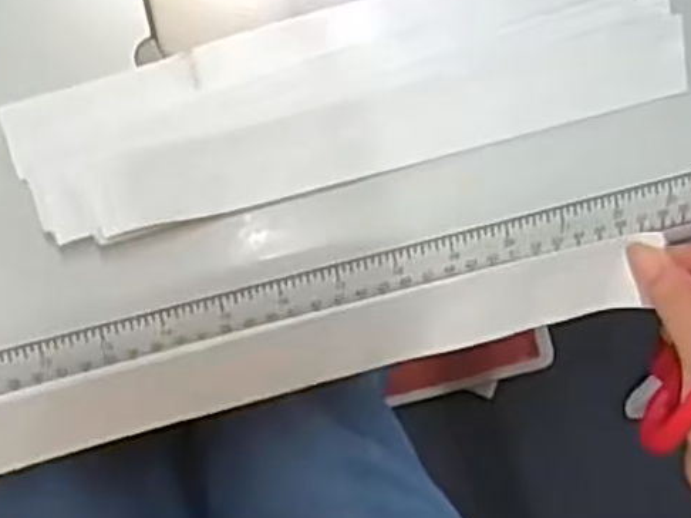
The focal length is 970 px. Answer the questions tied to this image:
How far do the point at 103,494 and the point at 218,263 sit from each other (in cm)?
20.4

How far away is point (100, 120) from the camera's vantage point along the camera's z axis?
0.408 meters

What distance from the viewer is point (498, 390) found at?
43.58 inches

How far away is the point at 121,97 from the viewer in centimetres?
41.4

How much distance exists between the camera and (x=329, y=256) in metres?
0.415

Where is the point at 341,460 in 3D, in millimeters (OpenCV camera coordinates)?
(-3, 106, 529)

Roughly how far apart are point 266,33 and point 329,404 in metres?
0.214

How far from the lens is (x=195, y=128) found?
16.20 inches

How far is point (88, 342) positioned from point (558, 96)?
0.228 metres

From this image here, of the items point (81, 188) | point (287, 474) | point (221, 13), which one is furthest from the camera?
point (287, 474)

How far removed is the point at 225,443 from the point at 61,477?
9.6 cm

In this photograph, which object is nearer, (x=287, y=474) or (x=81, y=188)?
(x=81, y=188)

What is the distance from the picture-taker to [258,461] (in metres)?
0.535

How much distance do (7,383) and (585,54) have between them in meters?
0.284

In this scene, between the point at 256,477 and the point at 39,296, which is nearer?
the point at 39,296

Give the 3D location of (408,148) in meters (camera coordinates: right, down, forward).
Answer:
(0.027, -0.048, 0.420)

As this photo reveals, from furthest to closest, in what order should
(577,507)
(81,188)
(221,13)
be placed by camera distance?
(577,507) → (221,13) → (81,188)

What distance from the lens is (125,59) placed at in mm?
423

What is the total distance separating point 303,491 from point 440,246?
176 millimetres

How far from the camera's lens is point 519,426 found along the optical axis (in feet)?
3.591

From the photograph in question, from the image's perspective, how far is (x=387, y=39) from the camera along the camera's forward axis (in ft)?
1.392

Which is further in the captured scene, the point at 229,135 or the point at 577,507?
the point at 577,507

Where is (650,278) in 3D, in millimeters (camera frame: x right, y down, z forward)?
(133, 8, 436)
